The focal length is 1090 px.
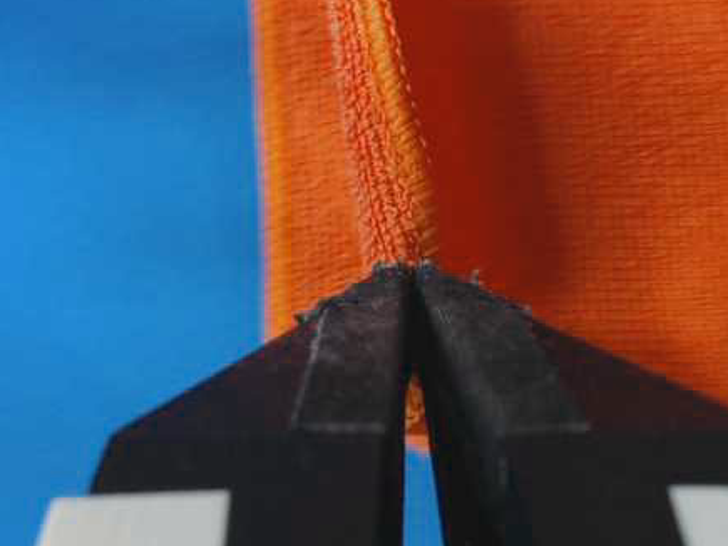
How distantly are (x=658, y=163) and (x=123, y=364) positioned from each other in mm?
113

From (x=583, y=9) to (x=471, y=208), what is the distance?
43 millimetres

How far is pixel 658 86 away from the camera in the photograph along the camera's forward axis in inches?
7.74

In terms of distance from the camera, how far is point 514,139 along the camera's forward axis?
200 mm

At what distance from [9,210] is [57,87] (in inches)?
1.11

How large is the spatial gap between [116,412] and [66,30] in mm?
82

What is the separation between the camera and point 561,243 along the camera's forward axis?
19.6 centimetres

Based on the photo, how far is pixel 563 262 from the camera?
0.195 meters

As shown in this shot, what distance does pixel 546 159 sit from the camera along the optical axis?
199 millimetres

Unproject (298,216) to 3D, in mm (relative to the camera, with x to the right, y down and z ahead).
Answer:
(-12, -10, 200)

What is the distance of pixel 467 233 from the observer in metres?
0.198

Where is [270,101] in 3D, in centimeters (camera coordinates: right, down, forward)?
(-1.8, -3.3, 20.6)

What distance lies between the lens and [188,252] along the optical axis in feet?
0.724

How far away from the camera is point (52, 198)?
230 millimetres

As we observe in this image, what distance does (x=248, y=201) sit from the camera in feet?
0.716

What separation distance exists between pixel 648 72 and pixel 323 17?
6.1 centimetres

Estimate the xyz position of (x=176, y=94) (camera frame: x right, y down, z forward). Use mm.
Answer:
(-39, -37, 226)
